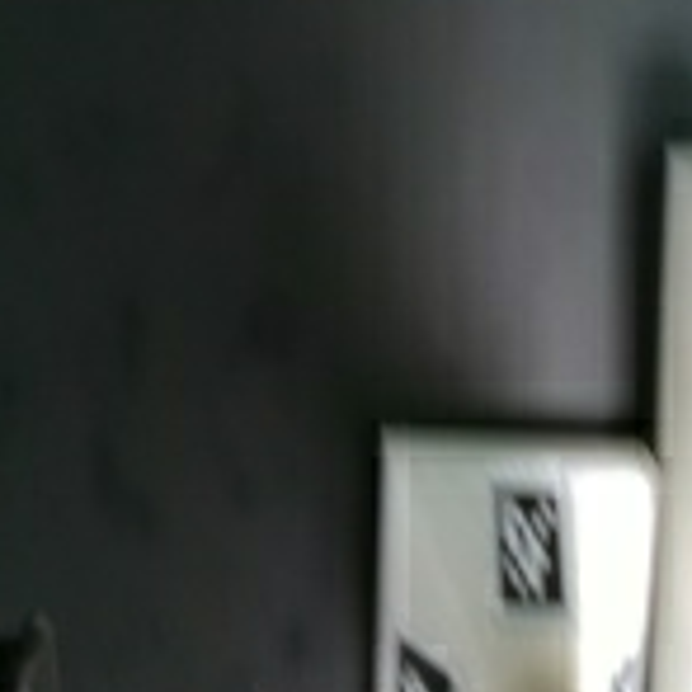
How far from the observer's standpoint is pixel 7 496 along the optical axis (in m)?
0.235

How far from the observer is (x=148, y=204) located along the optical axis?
22.2cm

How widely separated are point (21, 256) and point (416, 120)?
120 mm

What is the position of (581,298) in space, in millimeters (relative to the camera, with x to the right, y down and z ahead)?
(76, -9, 239)

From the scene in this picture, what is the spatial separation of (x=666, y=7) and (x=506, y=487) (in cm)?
9.7

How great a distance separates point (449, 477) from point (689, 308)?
0.258 ft

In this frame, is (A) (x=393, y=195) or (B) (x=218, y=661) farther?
(B) (x=218, y=661)

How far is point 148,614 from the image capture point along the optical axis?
24.7cm

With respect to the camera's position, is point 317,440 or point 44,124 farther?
point 317,440

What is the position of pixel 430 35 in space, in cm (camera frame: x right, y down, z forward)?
(2.5, -5.2, 21.8)

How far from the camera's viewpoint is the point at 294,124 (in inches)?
8.69

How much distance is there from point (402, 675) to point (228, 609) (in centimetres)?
6.1

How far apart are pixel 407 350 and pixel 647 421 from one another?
0.275ft

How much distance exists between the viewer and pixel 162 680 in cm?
25.3

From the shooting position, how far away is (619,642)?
0.822ft

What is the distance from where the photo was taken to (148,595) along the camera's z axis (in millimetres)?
246

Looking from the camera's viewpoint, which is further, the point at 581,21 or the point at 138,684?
the point at 138,684

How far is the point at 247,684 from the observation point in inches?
10.11

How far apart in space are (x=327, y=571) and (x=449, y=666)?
1.75 inches

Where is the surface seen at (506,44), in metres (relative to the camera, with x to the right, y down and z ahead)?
(0.048, -0.051, 0.220)

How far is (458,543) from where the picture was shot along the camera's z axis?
246 mm
